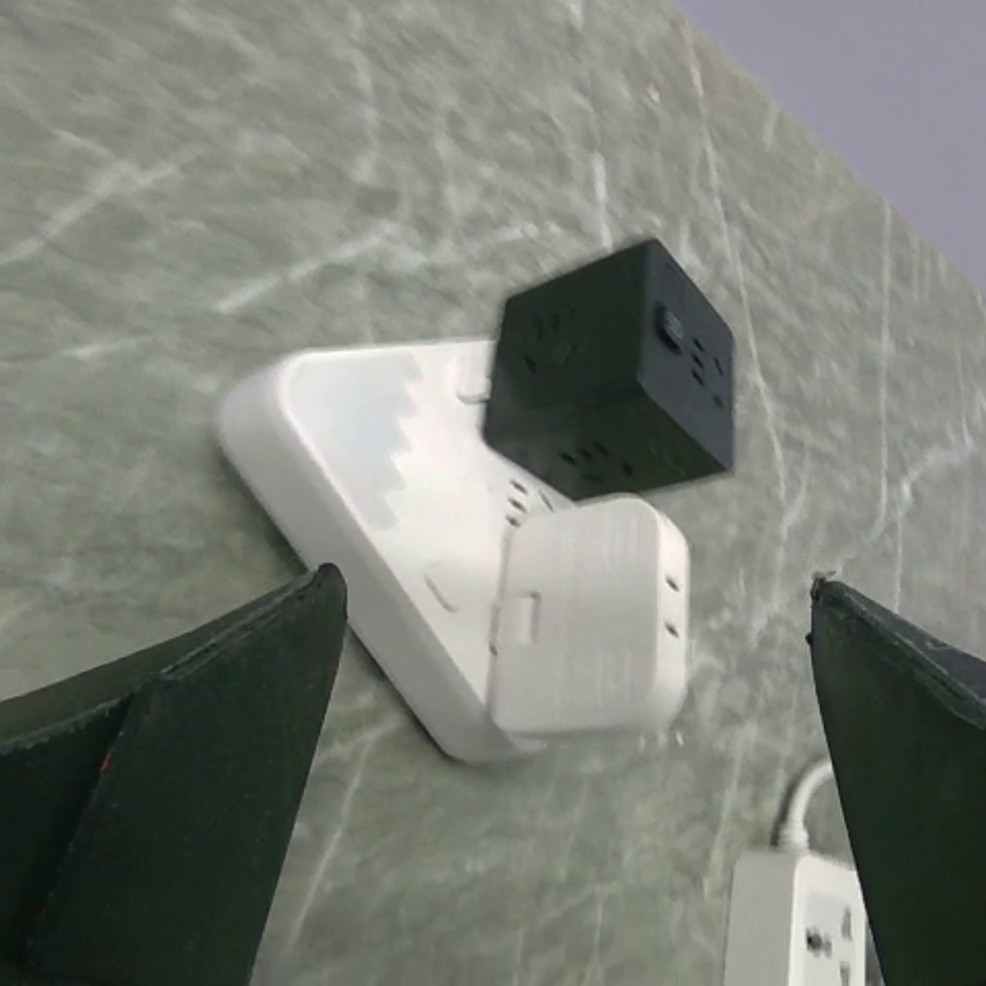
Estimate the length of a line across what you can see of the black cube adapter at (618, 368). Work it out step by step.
Real span: about 8.2 cm
Edges: (491, 384), (732, 354)
Span in pixels = sqrt((732 - 491)^2 + (384 - 354)^2) = 243 px
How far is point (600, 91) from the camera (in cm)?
42.4
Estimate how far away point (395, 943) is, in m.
0.228
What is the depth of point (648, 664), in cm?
20.4
